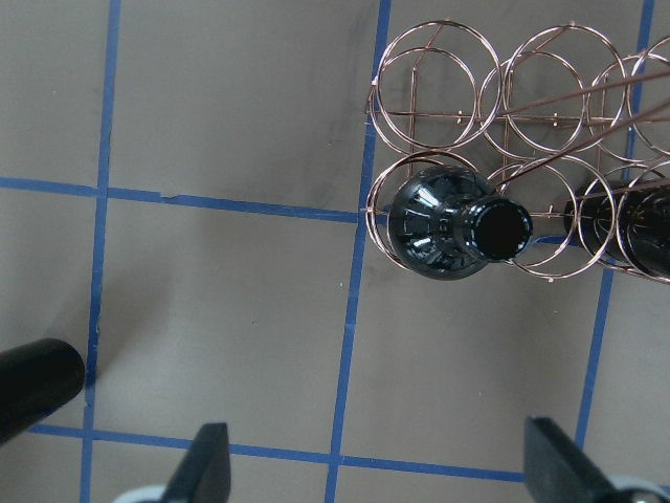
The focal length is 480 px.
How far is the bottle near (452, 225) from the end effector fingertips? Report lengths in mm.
119 mm, roughly.
